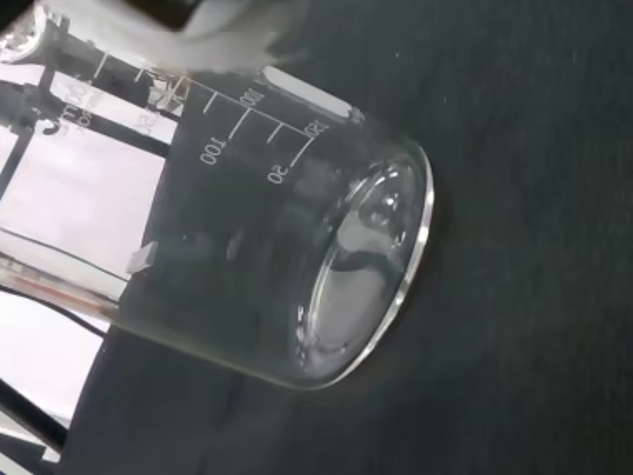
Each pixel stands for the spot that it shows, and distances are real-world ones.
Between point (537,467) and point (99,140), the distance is 104 millimeters.
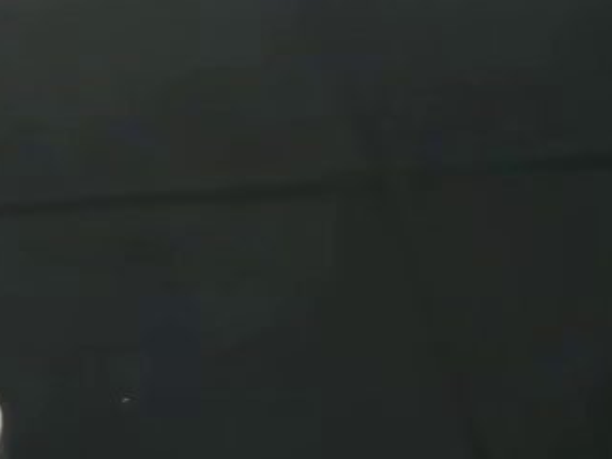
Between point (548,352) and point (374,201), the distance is 170 millimeters.
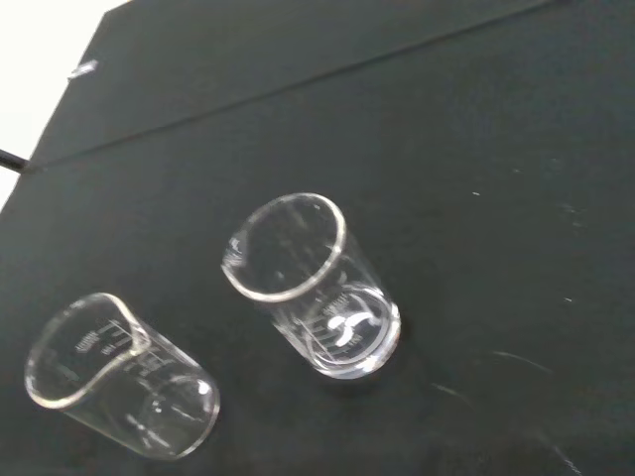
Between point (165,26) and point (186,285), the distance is 460 millimeters.
